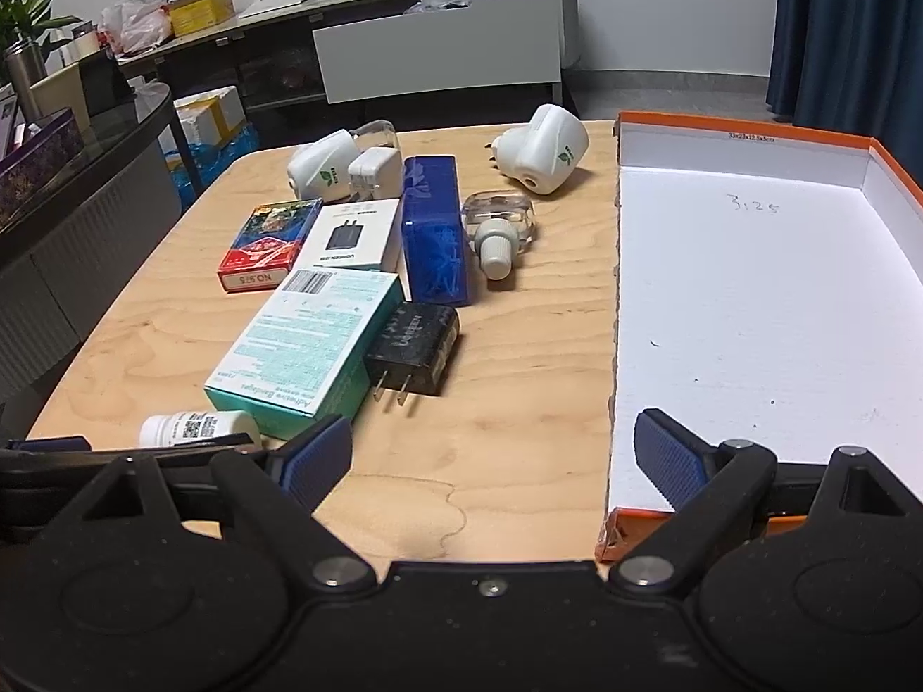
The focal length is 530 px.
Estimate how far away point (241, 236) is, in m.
0.333
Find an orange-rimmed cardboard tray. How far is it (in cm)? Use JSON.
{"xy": [807, 307], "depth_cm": 25.7}
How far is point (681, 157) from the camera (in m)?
0.373
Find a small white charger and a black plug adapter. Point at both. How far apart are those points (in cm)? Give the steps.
Small white charger: at (370, 173), depth: about 34.9 cm
Black plug adapter: at (416, 347), depth: about 23.8 cm
Gap across the image: about 11.9 cm
Depth gap = 34.9 - 23.8 = 11.1 cm
Total distance = sqrt(gap across the image^2 + depth gap^2) = sqrt(11.9^2 + 11.1^2) = 16.3 cm
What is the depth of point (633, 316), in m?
0.268
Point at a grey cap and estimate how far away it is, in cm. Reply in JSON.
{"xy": [496, 226], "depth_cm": 30.2}
